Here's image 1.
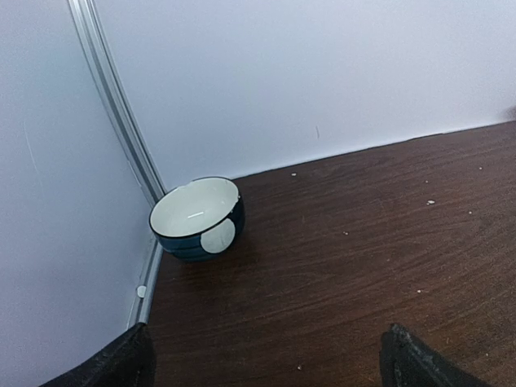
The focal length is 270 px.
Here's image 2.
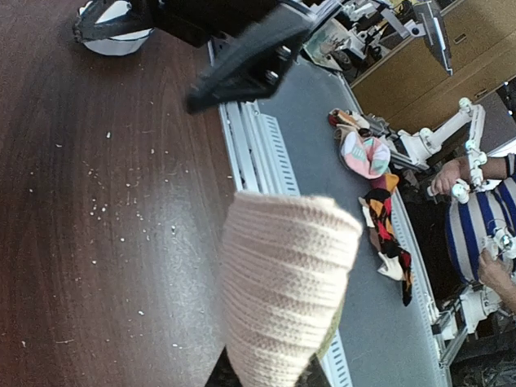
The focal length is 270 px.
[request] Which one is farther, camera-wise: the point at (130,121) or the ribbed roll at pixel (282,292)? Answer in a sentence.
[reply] The more distant is the point at (130,121).
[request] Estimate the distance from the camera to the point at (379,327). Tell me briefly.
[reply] Roughly 44.8 cm.
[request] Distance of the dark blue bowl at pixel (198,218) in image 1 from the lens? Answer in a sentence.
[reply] That's 34.6 cm.
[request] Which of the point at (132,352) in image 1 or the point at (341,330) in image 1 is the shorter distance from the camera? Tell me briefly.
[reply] The point at (132,352) in image 1, it seems.
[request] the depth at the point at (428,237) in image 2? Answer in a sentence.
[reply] The point at (428,237) in image 2 sits about 91.1 cm away.
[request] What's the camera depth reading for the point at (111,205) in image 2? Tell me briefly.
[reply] Roughly 28.6 cm.
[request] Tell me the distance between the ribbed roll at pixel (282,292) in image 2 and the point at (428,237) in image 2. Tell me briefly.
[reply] 107.9 cm
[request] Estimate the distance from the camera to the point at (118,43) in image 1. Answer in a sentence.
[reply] That's 36.3 cm.
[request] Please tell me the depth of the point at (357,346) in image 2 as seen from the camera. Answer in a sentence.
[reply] It's 39.7 cm away.
